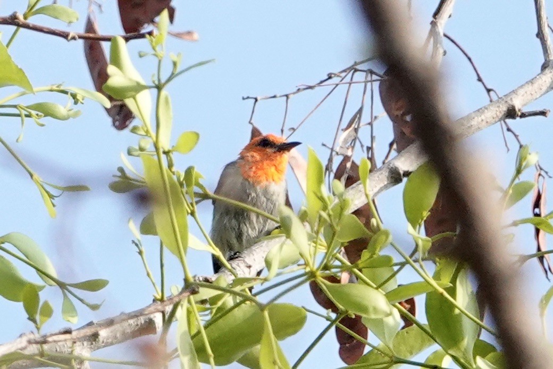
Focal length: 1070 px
**What is the distance between the camera and the green leaf at (248, 330), in meters?**
0.562m

**How long is it, the green leaf at (248, 330), in meters?**
0.060m

